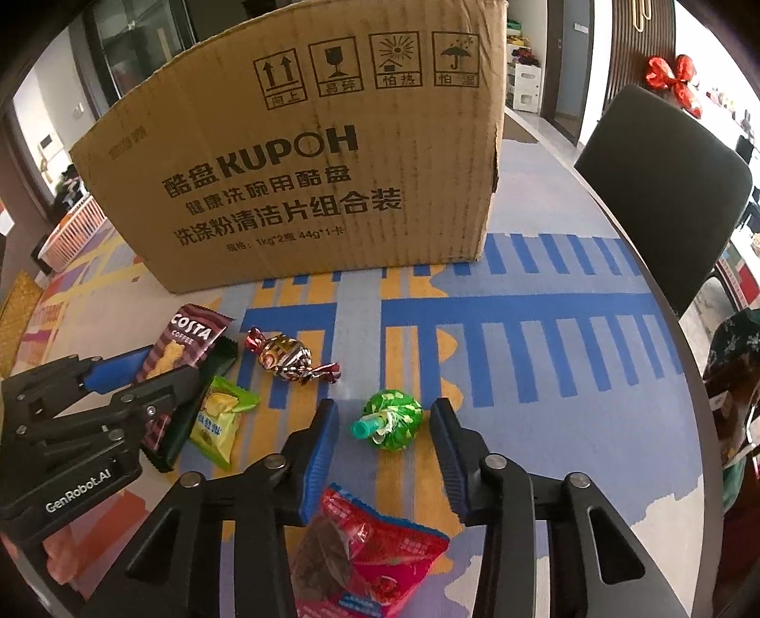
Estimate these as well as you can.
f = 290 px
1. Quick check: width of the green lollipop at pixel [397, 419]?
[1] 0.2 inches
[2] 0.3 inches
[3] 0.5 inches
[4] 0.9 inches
[4]
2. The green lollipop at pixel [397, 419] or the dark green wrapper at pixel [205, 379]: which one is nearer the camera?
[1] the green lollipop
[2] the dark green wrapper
[1]
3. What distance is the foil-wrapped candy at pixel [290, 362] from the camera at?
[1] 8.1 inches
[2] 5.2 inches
[2]
